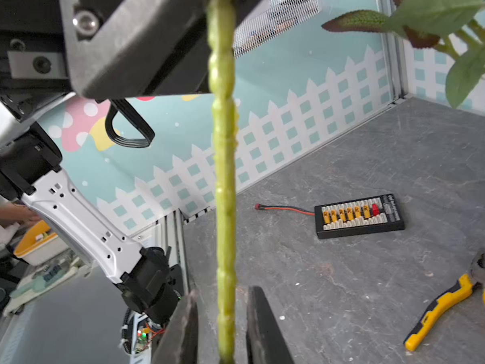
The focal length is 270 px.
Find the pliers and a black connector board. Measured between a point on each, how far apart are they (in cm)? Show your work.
Pliers: at (482, 273), depth: about 35.2 cm
Black connector board: at (372, 214), depth: about 49.1 cm
Offset across the image: about 7.9 cm
Depth offset = 49.1 - 35.2 = 13.9 cm
Straight-line distance = sqrt(offset across the image^2 + depth offset^2) = sqrt(7.9^2 + 13.9^2) = 16.0 cm
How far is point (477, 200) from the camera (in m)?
0.444
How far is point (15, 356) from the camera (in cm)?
64.1
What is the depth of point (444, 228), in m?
0.432
